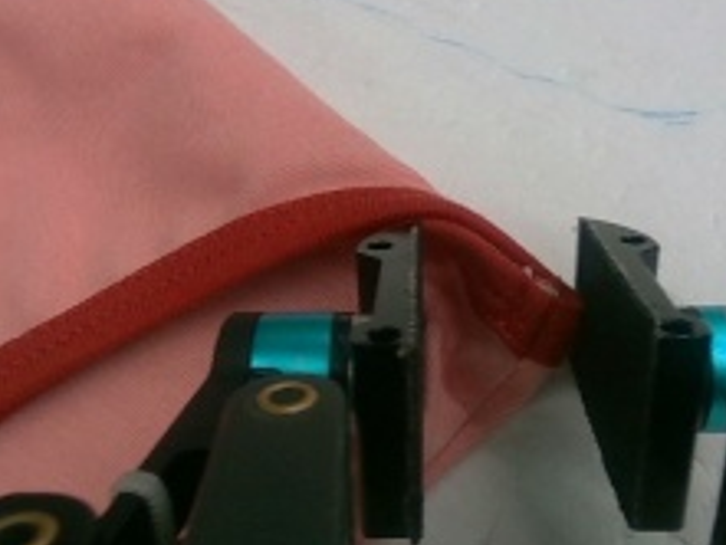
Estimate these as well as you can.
Measured from the camera, the surface at <507, 313> is 9.3 cm away.
Measured from the camera, the surface at <704, 389> is 7.2 cm away.
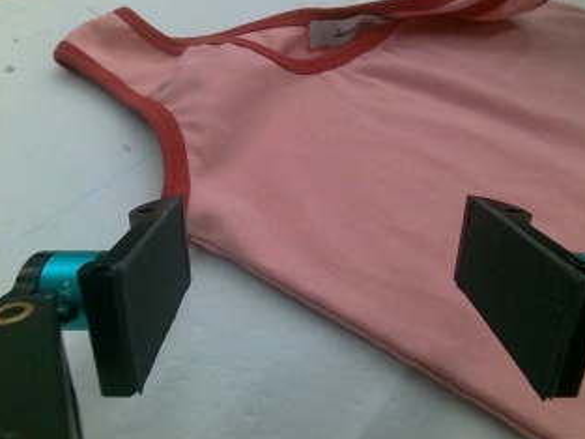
Measured from the camera, the surface at <313, 320> is 13.0 cm away.
Measured from the camera, the surface at <135, 380> is 7.1 cm away.
